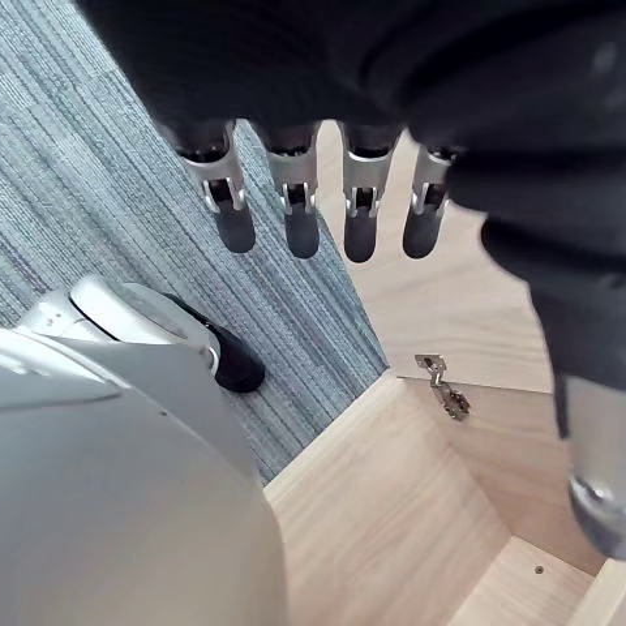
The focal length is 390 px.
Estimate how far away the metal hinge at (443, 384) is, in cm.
54.3
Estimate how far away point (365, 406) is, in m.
0.62
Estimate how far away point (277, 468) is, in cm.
60.0
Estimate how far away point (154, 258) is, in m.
0.55
